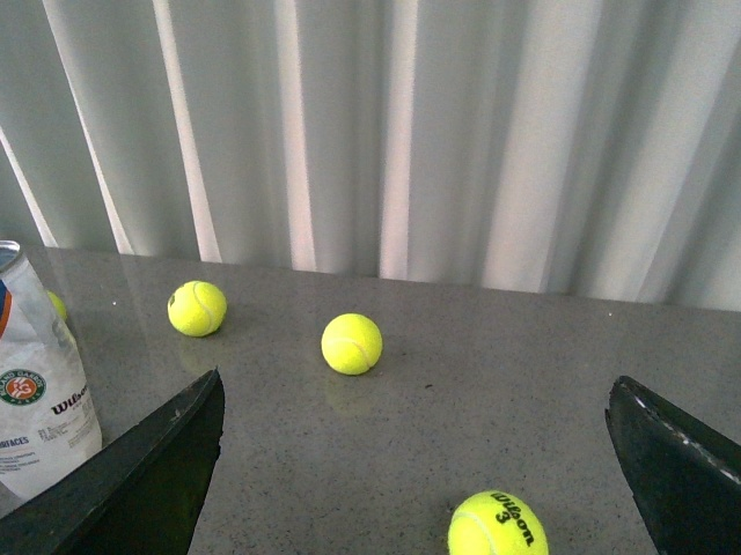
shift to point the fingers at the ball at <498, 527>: right by 7.4 cm / down by 21.4 cm
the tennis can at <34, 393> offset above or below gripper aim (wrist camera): down by 15.1 cm
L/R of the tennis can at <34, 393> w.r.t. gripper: left
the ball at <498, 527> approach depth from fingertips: 10.1 cm
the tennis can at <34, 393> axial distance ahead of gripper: 15.4 cm
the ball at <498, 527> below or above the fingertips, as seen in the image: below
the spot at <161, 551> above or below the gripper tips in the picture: below
